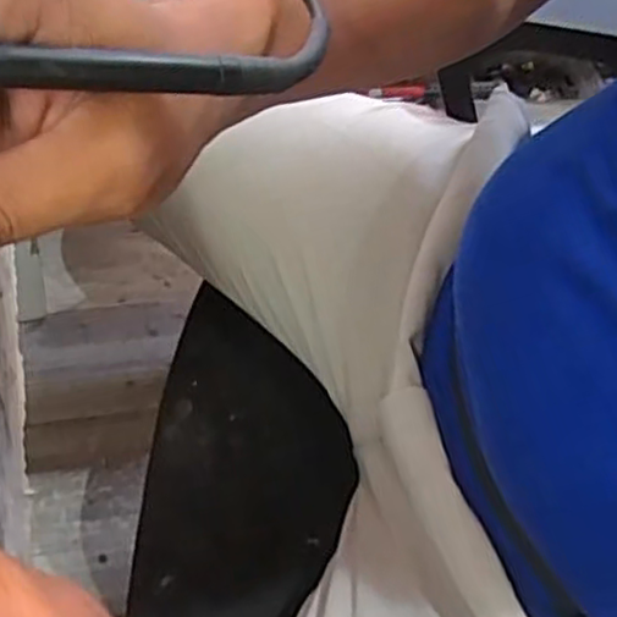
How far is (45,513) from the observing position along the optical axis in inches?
38.05

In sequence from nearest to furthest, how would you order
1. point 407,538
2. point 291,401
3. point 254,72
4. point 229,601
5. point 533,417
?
point 254,72, point 533,417, point 407,538, point 229,601, point 291,401

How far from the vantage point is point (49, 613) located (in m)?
0.13

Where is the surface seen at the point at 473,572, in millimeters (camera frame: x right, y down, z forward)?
(63, 103, 363)

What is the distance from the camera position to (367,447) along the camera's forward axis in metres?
0.48

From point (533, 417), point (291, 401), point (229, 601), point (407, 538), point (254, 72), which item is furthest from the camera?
point (291, 401)

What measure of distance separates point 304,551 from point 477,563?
0.587 feet

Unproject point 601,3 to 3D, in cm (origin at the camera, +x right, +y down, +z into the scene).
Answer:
(18.8, -20.0, 52.0)

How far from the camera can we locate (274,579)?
51.0 cm

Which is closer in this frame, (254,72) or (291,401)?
(254,72)

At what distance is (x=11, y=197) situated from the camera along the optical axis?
167 millimetres

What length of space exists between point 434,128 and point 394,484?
22.0cm

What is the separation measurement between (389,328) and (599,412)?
221 millimetres

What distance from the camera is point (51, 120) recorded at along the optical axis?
0.17m

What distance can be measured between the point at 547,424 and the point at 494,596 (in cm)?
9.6

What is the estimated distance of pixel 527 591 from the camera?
0.36 m

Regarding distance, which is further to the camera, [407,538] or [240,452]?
[240,452]

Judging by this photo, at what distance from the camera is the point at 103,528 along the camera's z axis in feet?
3.24

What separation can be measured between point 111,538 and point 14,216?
2.905 feet

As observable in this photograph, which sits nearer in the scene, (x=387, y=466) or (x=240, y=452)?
(x=387, y=466)

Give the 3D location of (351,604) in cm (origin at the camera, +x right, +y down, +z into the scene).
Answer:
(1.7, 14.2, 43.2)

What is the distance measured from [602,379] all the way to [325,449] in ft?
0.94

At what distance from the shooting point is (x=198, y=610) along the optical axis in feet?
1.63
